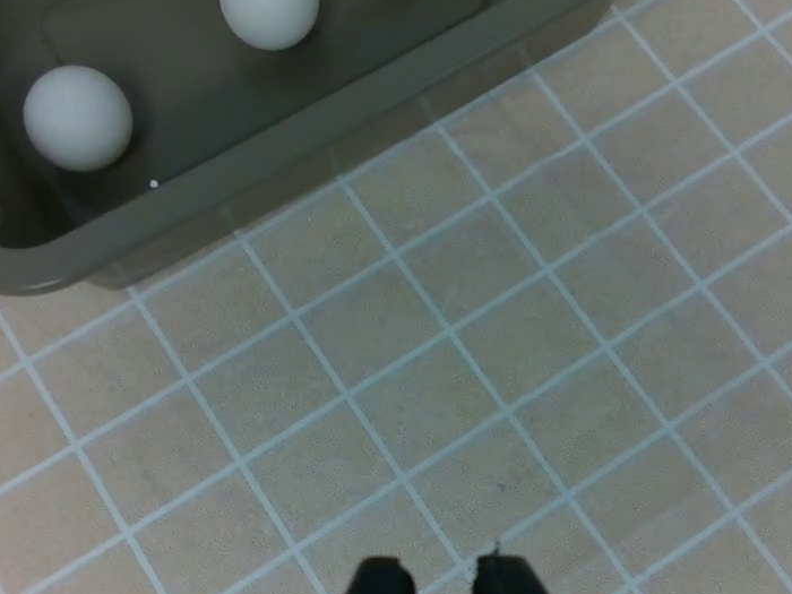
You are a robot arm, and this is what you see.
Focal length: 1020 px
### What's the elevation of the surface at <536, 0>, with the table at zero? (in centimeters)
Its height is 8.5 cm.

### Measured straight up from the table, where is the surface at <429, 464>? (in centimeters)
It's 0.0 cm up.

